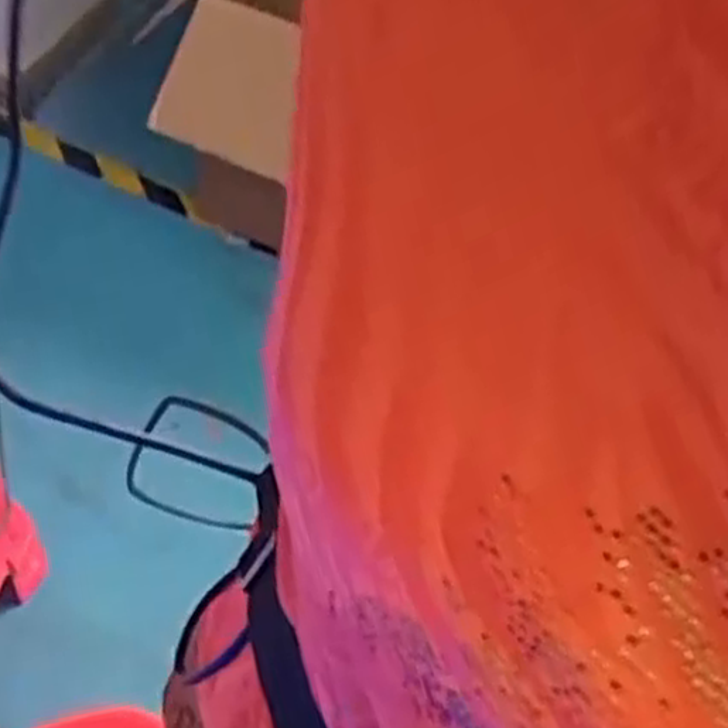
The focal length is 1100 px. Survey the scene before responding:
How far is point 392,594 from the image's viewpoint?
0.828 feet

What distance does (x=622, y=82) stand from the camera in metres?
0.214

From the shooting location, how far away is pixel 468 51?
0.740 ft

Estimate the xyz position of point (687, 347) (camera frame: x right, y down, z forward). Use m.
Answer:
(0.058, -0.003, 0.215)

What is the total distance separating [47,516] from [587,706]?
3.888 feet

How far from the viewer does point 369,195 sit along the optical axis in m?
0.233

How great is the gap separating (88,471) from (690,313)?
1.200 meters

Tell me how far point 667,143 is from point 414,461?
77 mm

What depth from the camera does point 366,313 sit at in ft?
0.767

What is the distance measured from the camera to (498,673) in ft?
0.790

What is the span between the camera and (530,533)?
23.0 centimetres

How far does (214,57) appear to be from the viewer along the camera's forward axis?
142.1cm

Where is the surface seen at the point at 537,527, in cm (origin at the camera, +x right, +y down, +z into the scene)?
(3.4, 3.3, 23.0)

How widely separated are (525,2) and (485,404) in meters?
0.078

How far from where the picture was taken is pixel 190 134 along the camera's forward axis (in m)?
1.478

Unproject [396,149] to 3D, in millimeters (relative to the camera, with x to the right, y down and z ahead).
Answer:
(6, -43, 231)

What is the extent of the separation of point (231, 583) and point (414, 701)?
0.816ft

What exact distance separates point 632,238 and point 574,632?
78 millimetres
